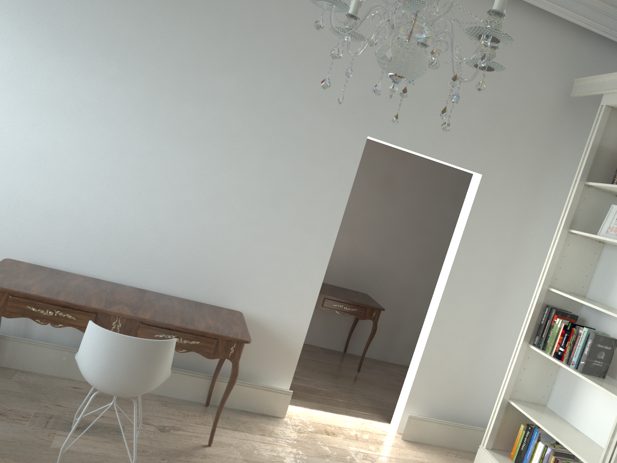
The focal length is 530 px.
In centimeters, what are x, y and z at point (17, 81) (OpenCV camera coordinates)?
(-167, -86, 307)

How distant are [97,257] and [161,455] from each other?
49.7 inches

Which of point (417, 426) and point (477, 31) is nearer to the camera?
point (477, 31)

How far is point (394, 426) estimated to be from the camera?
4045mm

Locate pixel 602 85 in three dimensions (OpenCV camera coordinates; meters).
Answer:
(1.92, -0.95, 3.49)

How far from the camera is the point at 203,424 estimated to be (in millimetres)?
3266

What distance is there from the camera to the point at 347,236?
5380 millimetres

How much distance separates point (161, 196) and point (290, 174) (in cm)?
83

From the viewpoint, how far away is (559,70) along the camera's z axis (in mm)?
3806

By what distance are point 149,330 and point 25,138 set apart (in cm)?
137

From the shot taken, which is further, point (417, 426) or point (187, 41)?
point (417, 426)

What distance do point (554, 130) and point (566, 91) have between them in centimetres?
28

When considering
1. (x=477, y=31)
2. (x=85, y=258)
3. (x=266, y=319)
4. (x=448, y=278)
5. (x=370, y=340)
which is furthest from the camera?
(x=370, y=340)

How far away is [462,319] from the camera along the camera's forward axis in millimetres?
3963

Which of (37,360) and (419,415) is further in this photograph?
(419,415)

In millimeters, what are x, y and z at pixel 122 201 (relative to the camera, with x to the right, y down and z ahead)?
(-1150, -184, 3305)

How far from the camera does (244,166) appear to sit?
343 centimetres

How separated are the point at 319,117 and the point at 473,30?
2.16 metres

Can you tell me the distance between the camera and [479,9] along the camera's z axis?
3606 millimetres

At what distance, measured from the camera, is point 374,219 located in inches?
213

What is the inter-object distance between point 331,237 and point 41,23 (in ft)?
7.10

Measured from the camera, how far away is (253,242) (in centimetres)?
353

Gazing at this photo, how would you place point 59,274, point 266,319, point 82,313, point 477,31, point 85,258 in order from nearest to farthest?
point 477,31 < point 82,313 < point 59,274 < point 85,258 < point 266,319
